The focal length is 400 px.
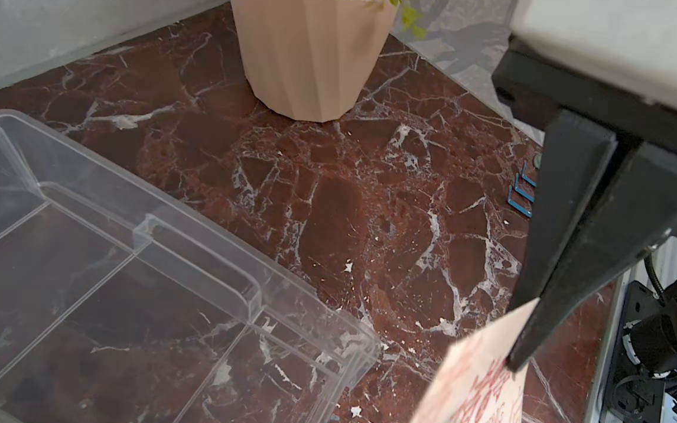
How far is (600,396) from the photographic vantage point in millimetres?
415

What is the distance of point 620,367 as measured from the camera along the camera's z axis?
42.7 cm

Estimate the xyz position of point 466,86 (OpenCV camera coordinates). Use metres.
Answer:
(0.238, -0.215, 0.708)

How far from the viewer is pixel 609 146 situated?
99 mm

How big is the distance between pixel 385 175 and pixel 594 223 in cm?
44.1

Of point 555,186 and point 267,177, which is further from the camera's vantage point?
point 267,177

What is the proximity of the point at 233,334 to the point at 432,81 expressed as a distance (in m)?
0.498

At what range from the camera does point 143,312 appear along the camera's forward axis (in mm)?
398

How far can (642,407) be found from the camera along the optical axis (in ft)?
1.313

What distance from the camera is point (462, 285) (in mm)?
470

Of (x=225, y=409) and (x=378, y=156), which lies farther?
(x=378, y=156)

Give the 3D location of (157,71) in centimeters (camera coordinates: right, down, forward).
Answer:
(-21.9, -16.3, 56.1)

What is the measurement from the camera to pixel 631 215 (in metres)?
0.096

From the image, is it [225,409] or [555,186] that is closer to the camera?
[555,186]

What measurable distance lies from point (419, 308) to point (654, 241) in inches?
14.31

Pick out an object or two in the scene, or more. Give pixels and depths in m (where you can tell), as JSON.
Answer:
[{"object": "clear drawer", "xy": [195, 267]}, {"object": "flower pot", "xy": [305, 39], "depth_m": 0.443}]

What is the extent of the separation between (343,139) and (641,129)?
1.566 feet

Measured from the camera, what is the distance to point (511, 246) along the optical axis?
51.6cm
